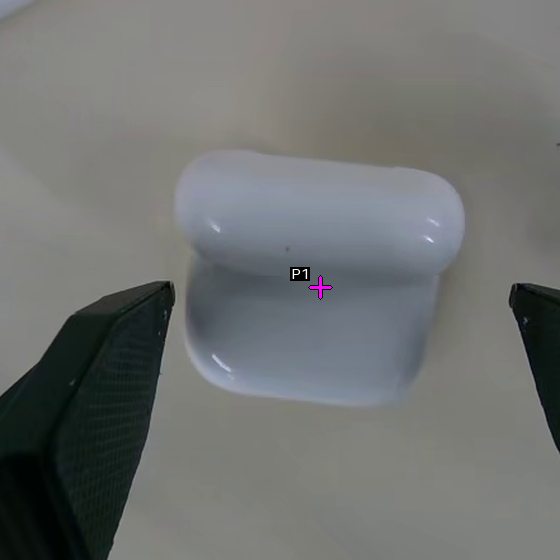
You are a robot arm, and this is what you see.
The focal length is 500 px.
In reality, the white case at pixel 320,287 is 4.9 cm wide.
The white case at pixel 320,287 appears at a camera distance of 9.9 cm.
